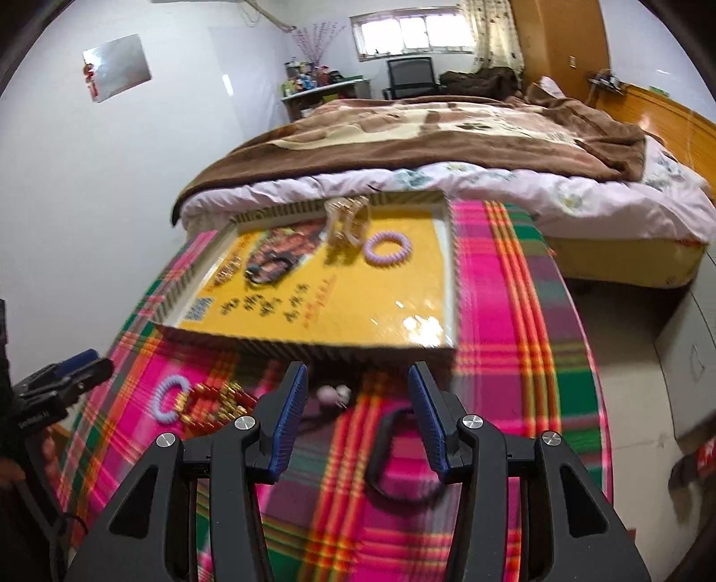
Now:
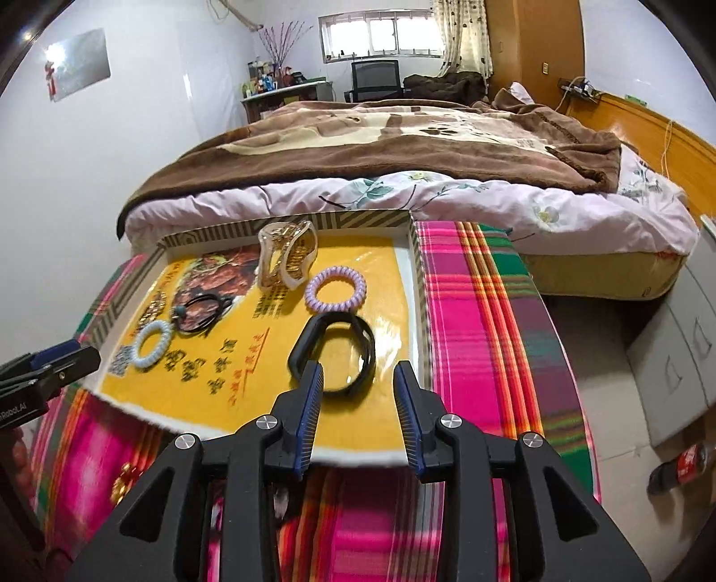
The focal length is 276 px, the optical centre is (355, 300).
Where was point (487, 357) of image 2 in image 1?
[504, 295]
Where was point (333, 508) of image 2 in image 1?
[384, 402]
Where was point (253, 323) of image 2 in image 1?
[322, 272]
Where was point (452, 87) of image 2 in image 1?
[485, 82]
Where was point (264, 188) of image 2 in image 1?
[317, 178]
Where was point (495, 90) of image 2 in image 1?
[526, 84]
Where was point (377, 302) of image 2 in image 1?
[420, 256]
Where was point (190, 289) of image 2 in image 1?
[263, 253]
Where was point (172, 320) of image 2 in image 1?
[247, 276]
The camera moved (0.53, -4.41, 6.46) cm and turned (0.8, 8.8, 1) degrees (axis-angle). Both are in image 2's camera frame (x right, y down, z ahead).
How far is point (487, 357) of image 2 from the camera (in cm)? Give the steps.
Same point in image 1: (504, 295)
Lens distortion: too large to triangulate
Depth by eye ≈ 18.0 cm
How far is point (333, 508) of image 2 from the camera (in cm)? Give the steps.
Same point in image 1: (384, 402)
Lens distortion: too large to triangulate
Depth by eye ≈ 12.3 cm
